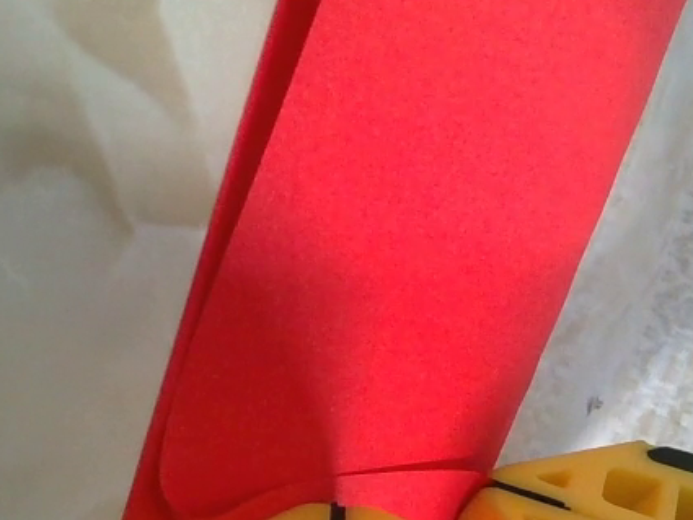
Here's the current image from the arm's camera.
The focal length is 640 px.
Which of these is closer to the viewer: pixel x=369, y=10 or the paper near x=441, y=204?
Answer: Pixel x=369, y=10, I think.
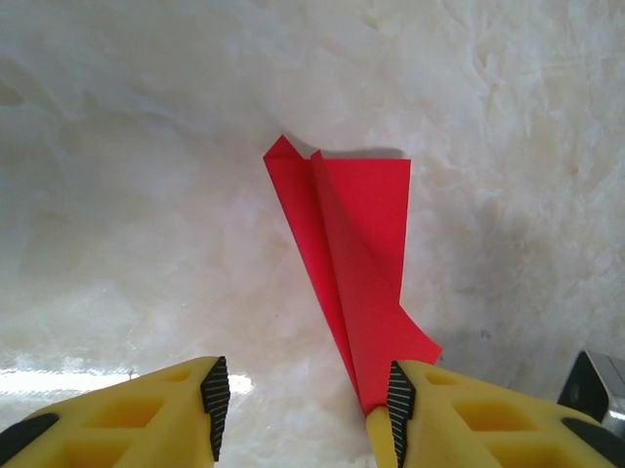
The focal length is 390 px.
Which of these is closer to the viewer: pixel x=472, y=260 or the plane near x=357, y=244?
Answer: The plane near x=357, y=244, I think.
